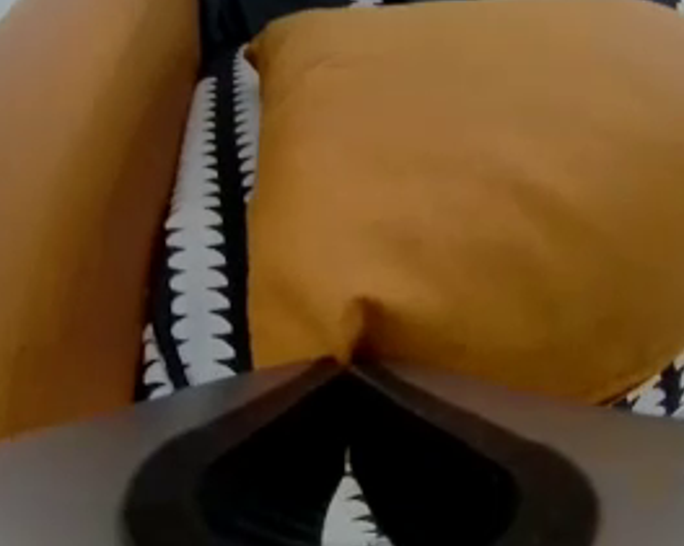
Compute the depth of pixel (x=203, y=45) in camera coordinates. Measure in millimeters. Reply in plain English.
From the lens, pixel (x=203, y=45) is about 377 mm away.

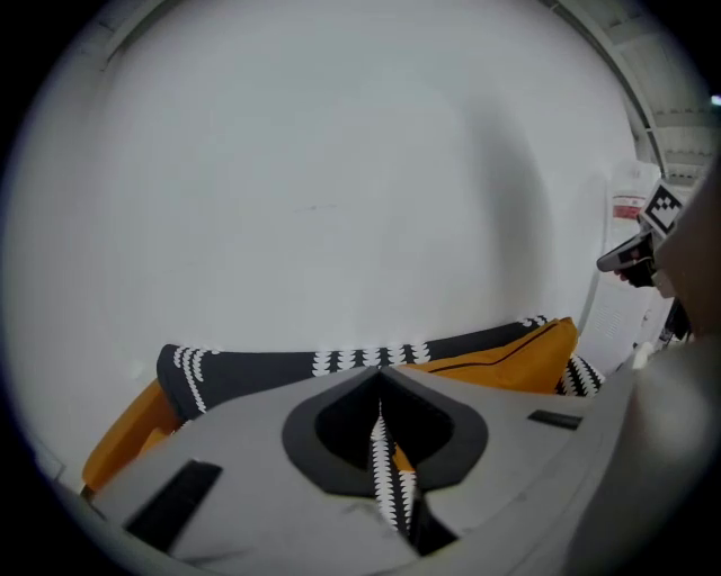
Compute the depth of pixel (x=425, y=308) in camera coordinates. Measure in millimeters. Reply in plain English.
From the lens, pixel (x=425, y=308) is about 399 mm away.

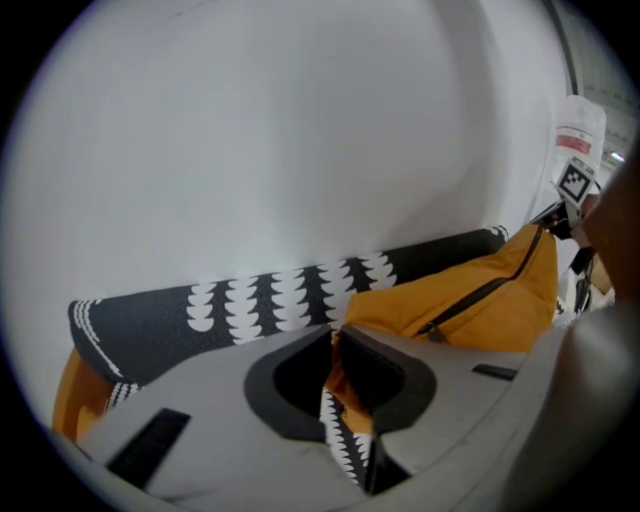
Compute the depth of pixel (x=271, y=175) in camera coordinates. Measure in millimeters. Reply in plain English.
From the lens, pixel (x=271, y=175) is about 134 mm away.

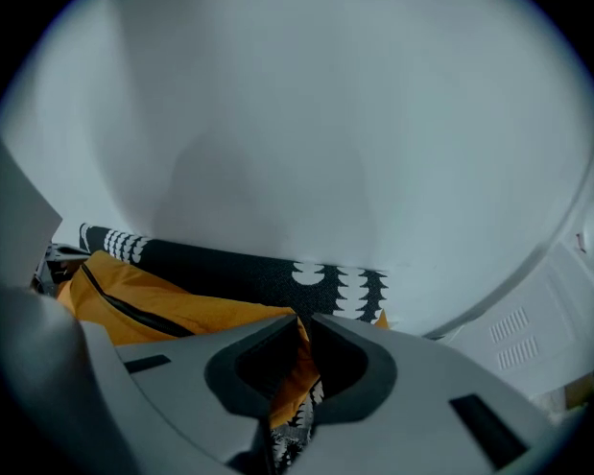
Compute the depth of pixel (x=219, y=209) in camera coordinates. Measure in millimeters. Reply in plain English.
From the lens, pixel (x=219, y=209) is about 176 mm away.

